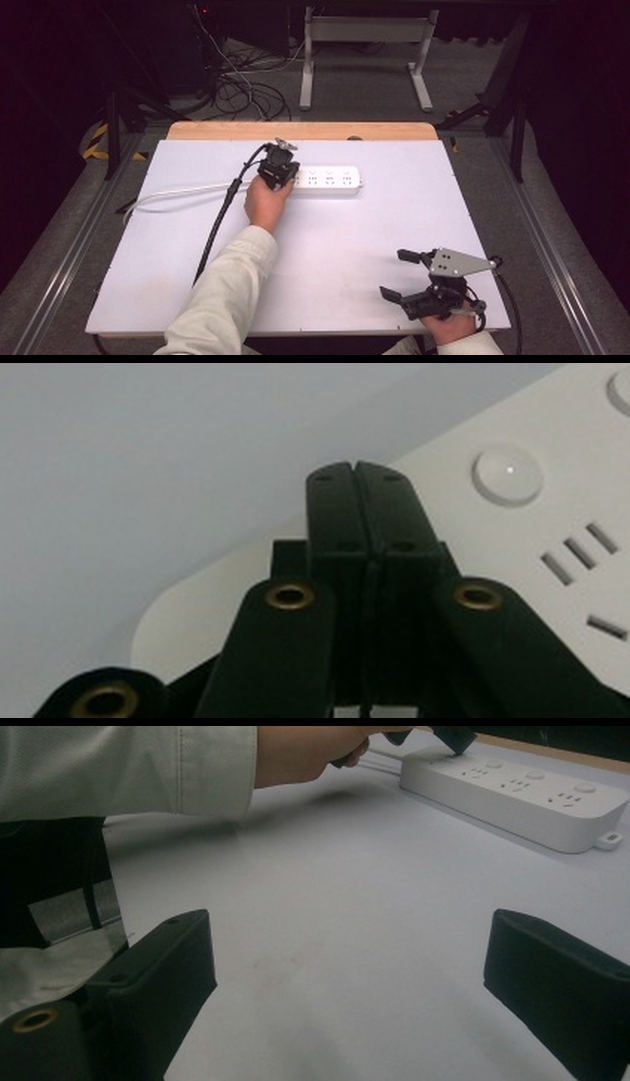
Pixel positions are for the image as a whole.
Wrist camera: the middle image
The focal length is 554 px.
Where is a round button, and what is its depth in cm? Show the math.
Pixel: (508, 474)
Opposite edges: (473, 476), (542, 476)
Size in pixels = 542 - 473 = 69 px
Actual size: about 1.5 cm
Depth = focal length * actual size / size in pixels = 554 * 1.5 / 69 = 12.0 cm
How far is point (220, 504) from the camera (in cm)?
15.5
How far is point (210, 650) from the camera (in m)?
0.103
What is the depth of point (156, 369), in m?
0.180
